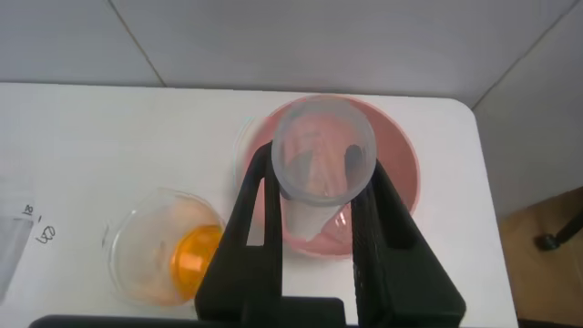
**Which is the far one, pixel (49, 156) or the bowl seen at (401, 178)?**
Pixel (49, 156) is deeper.

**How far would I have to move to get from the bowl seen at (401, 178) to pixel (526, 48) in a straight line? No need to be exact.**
0.19 metres

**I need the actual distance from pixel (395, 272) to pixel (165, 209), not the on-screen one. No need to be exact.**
About 0.29 metres.

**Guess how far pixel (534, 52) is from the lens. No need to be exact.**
Maybe 0.30 metres.

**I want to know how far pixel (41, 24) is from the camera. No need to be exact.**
Its depth is about 0.30 metres.

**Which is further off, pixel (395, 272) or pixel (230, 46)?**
That would be pixel (230, 46).

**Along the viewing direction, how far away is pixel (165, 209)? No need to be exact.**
0.31 metres, roughly.

